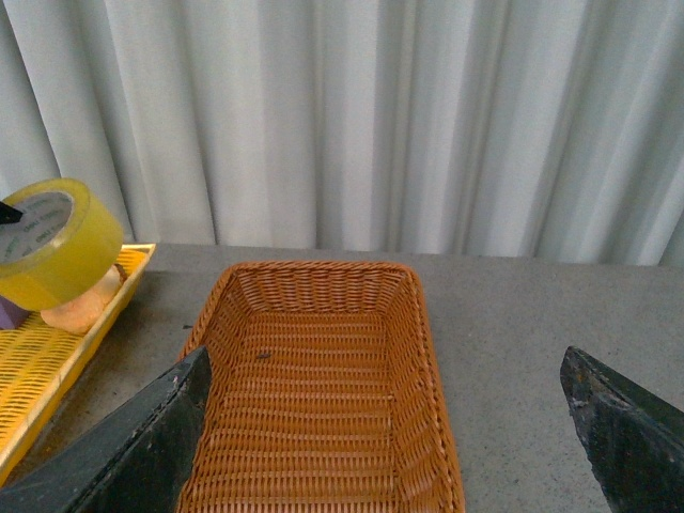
I need to know whether the brown basket @ x=322, y=397 is less than 10 cm from the hand's fingertips. -> No
